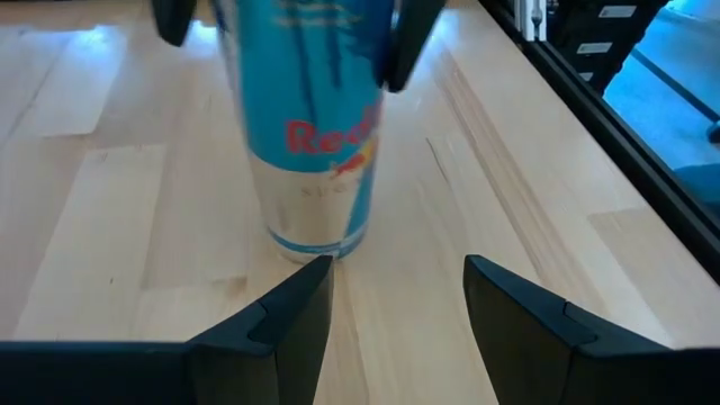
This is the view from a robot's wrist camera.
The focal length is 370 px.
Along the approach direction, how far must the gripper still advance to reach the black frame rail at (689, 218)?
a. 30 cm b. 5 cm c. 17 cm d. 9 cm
d
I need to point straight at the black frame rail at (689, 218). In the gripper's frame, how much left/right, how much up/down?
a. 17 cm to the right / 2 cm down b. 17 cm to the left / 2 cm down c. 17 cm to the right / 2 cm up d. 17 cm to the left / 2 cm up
a
